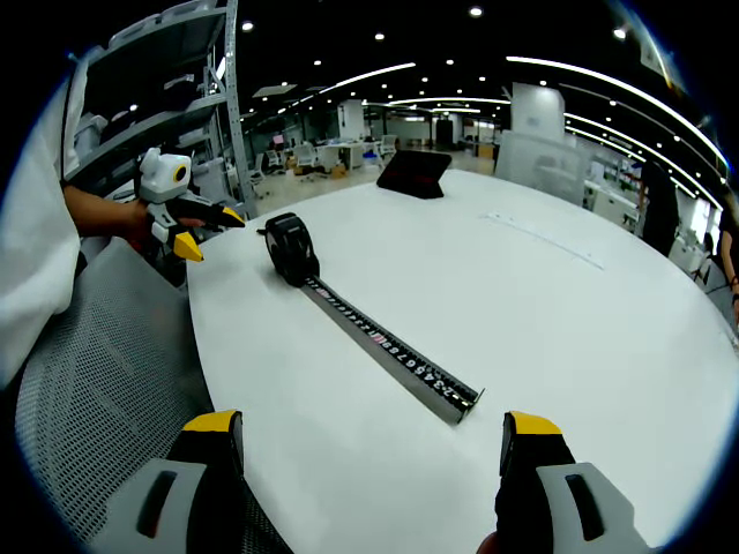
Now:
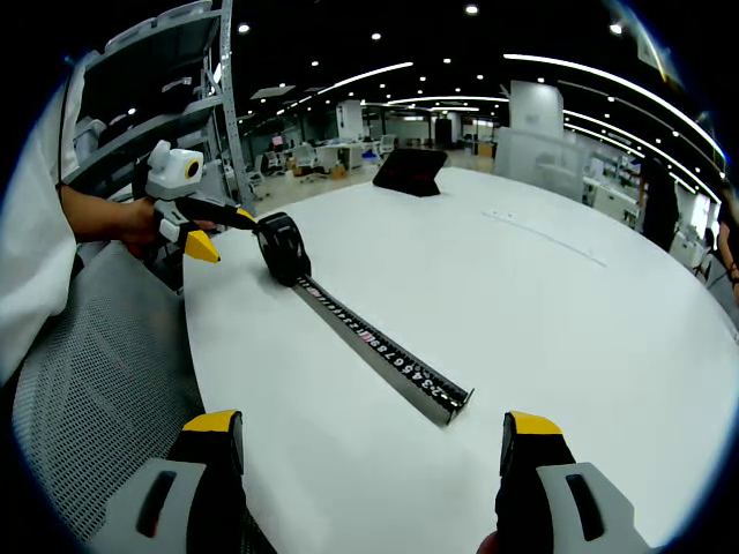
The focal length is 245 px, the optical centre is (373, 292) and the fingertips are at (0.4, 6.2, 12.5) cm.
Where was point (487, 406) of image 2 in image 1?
[494, 406]
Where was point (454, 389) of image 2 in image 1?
[465, 389]
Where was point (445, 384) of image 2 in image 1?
[456, 385]
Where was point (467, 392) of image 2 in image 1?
[477, 393]
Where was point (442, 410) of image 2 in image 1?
[454, 409]
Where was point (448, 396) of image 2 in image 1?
[459, 396]
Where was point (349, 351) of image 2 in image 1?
[360, 352]
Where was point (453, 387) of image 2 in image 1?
[463, 387]
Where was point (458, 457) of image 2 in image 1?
[460, 456]
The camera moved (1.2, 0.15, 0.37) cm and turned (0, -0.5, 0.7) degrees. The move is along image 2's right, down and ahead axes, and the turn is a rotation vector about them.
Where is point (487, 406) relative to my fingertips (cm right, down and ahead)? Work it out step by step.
Match in image 1: (494, 406)
Lens distortion: too large to triangulate
Depth ≈ 16.1 cm
Right of the camera ≈ 8.9 cm
Down from the camera ≈ 8.9 cm
Offset = (right, down, depth) - fingertips = (8.9, 8.9, 16.1) - (0.4, 6.2, 12.5) = (8.5, 2.7, 3.6) cm
Between the fingers? no
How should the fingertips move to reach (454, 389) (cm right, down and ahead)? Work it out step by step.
Match in image 1: (465, 389)
Lens distortion: too large to triangulate
Depth ≈ 16.4 cm
Right of the camera ≈ 6.0 cm
Down from the camera ≈ 7.2 cm
Offset = (right, down, depth) - fingertips = (6.0, 7.2, 16.4) - (0.4, 6.2, 12.5) = (5.6, 1.0, 3.9) cm
Between the fingers? no
